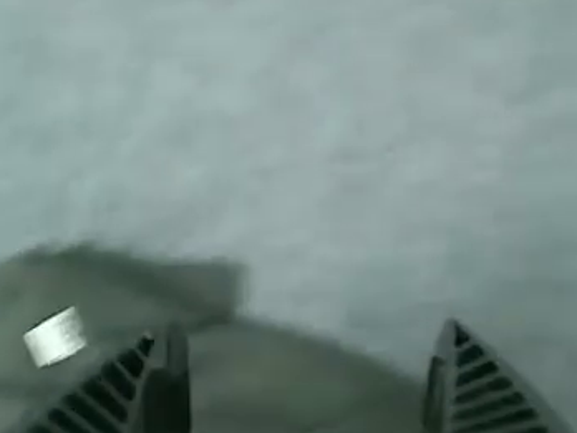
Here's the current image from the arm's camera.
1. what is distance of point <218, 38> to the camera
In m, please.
0.356 m
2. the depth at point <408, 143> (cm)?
33.3 cm
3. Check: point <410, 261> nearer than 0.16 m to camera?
no
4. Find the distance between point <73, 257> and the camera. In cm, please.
30.8 cm
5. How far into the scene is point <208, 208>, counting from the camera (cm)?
32.0 cm
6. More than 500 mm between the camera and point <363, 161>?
no
